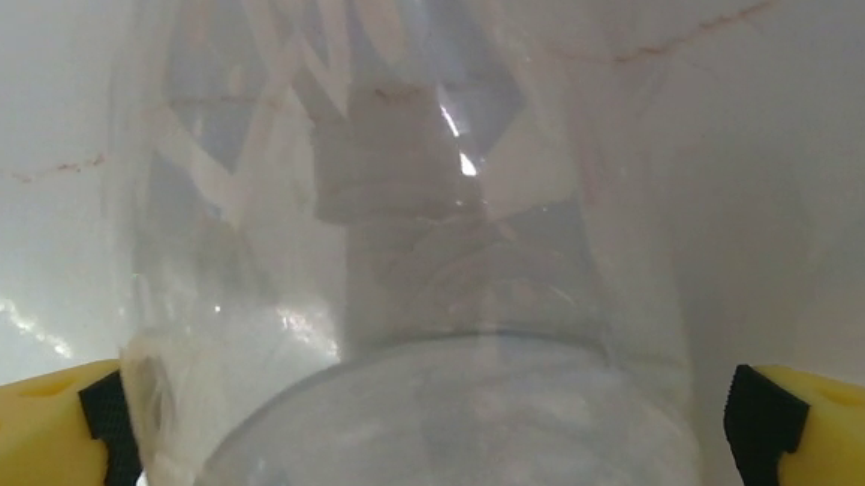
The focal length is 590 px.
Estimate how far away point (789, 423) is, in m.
0.078
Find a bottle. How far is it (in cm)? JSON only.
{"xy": [391, 253], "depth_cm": 10.3}
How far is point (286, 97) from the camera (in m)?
0.097
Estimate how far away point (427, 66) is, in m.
0.093
